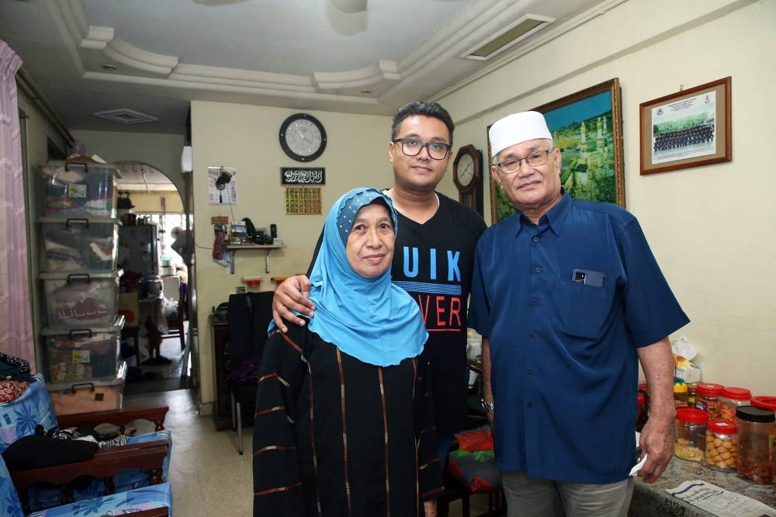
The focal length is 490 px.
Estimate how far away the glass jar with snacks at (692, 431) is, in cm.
178.3
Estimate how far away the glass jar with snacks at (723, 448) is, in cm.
170.8
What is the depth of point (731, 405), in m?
1.83
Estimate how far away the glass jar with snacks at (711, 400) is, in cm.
191.8
